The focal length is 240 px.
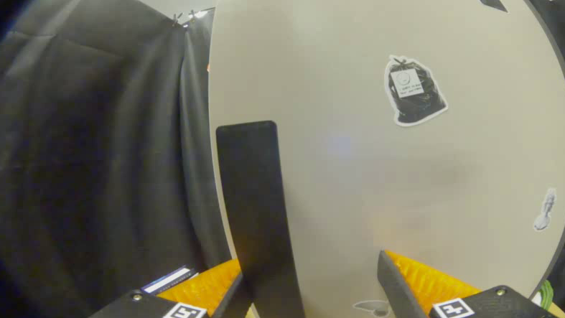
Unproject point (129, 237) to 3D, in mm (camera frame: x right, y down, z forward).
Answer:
(-511, 278, 606)

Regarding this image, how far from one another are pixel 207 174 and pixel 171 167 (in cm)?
14.1

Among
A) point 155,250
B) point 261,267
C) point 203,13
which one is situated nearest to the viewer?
point 261,267

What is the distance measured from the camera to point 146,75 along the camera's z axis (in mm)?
749

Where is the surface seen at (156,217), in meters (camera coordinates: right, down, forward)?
(-0.451, 0.226, 0.725)

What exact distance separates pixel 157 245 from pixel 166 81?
0.696 meters

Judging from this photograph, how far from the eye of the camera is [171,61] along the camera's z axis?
839 millimetres

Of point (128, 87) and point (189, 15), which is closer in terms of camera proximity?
point (128, 87)

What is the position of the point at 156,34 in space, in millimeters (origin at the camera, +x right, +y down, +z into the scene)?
(-574, -606, 775)

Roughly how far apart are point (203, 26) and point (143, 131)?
0.628m

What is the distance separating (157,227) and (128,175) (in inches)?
8.98

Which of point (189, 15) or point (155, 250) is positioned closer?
point (155, 250)

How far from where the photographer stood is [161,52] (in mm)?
802

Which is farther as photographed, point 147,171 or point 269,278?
point 147,171

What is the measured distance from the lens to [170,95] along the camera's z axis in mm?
832

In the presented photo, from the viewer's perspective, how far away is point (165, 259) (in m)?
0.697

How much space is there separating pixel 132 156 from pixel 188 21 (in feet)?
2.612

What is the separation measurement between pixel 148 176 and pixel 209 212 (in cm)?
26.9

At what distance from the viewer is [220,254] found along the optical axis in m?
0.822

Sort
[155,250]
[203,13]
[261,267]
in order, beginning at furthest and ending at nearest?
1. [203,13]
2. [155,250]
3. [261,267]

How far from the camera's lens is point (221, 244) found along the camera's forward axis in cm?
82.4

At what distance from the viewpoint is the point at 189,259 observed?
0.764m

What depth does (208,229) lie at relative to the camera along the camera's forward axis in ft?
2.702
